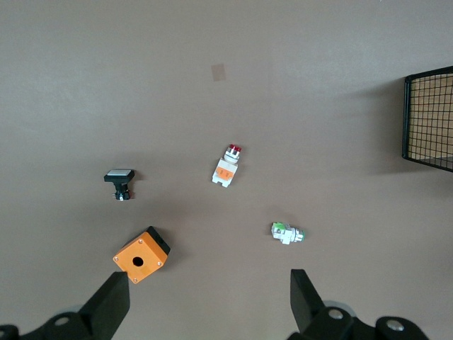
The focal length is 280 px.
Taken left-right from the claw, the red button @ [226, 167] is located 0.6 cm right.
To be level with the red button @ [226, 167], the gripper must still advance 37.2 cm.
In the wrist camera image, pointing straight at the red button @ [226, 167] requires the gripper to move up.
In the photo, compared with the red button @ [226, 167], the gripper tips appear lower.
